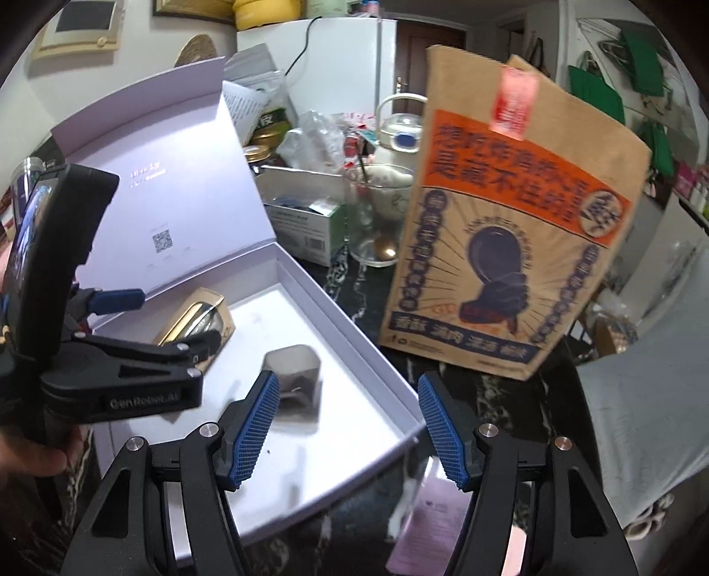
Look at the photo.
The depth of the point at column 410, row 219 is 0.16 m.
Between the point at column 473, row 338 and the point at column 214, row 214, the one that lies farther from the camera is the point at column 214, row 214.
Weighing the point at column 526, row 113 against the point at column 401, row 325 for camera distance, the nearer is the point at column 526, row 113.
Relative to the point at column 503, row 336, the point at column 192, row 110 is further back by 0.03 m.
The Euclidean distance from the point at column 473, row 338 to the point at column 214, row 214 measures 0.27 m.
